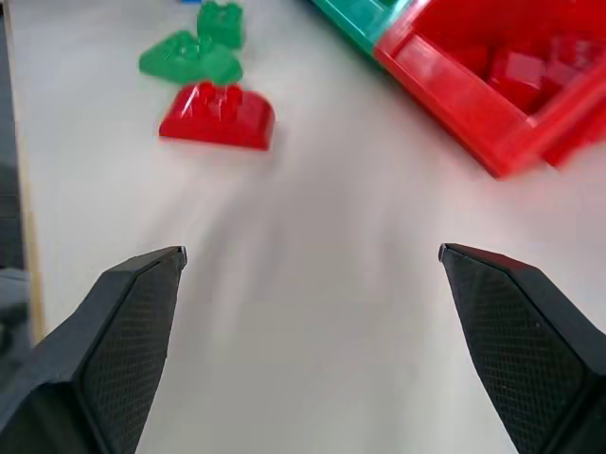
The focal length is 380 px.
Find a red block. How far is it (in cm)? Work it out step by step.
Position in the image: (218, 114)
Opposite edges: (170, 107), (273, 120)
Size in pixels = sqrt((273 - 170)**2 + (120 - 107)**2) = 104 px
Physical size ~ 5.8 cm
Distance = focal length * physical size / size in pixels = 380 * 5.8 / 104 = 21.2 cm
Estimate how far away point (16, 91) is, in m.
0.240
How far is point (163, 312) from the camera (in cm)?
8.6
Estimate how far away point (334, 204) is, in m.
0.197
